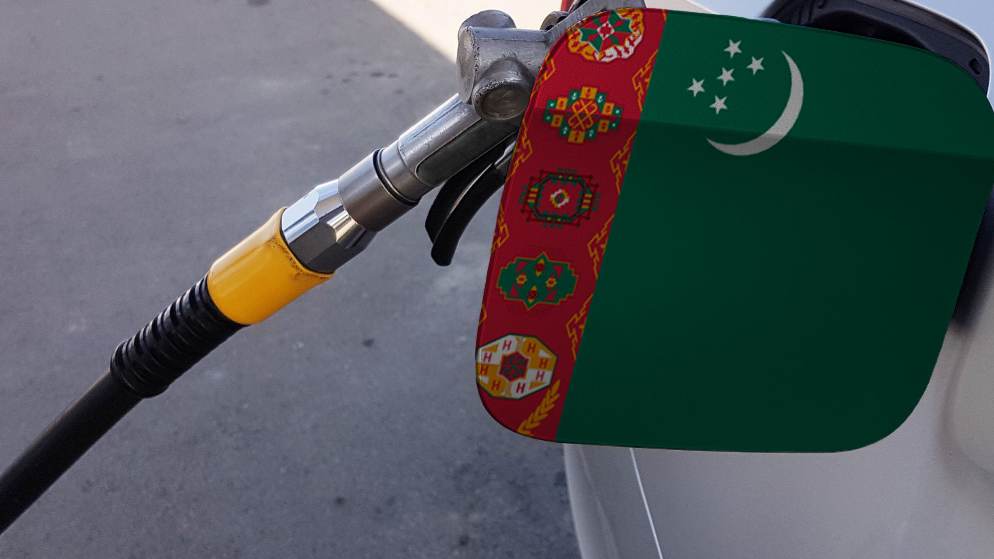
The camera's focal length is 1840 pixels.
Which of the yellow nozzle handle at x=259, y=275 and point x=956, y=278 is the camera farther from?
Comparing how far the yellow nozzle handle at x=259, y=275 and point x=956, y=278 are from the camera, the farther is the yellow nozzle handle at x=259, y=275.
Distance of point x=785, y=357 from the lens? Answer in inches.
The camera depth at point x=785, y=357 is 25.7 inches.
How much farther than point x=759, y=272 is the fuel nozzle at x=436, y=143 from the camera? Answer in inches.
The extra depth of the fuel nozzle at x=436, y=143 over point x=759, y=272 is 5.5 inches.
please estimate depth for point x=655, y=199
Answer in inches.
Point x=655, y=199 has a depth from the camera of 24.2 inches.
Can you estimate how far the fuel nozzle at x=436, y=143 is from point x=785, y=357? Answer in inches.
In the real scene, point x=785, y=357 and the fuel nozzle at x=436, y=143 are separated by 7.8 inches, point to point.
